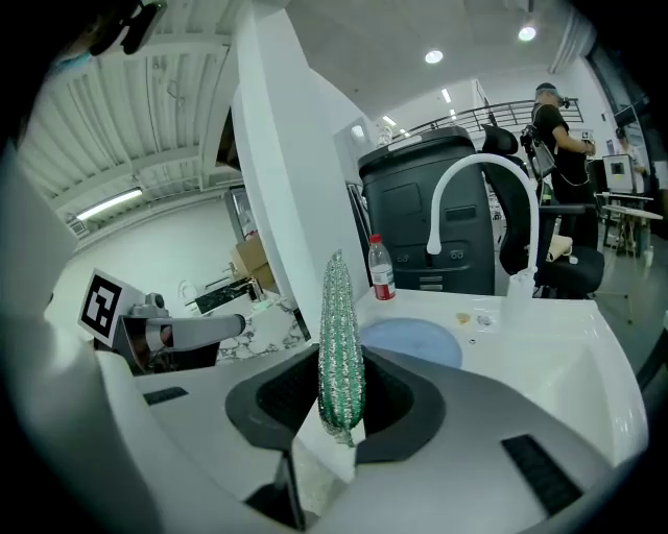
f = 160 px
Q: The arched white faucet near (435, 234) and the surface at (269, 349): which is further from the camera? Format: JSON
A: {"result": "surface at (269, 349)"}
Q: In terms of distance to the camera, which is greater: the surface at (422, 272) or the surface at (291, 232)? Format: JSON
A: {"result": "surface at (422, 272)"}
Q: closer one? the surface at (233, 223) / the surface at (207, 221)
Format: JSON
A: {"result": "surface at (233, 223)"}
Q: Estimate depth: the surface at (224, 258). Report lengths in m. No need to be exact. Format: JSON
A: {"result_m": 2.9}
Q: Depth to the surface at (235, 227), please. Report lengths in m. No need to be exact. Format: JSON
A: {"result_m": 2.0}
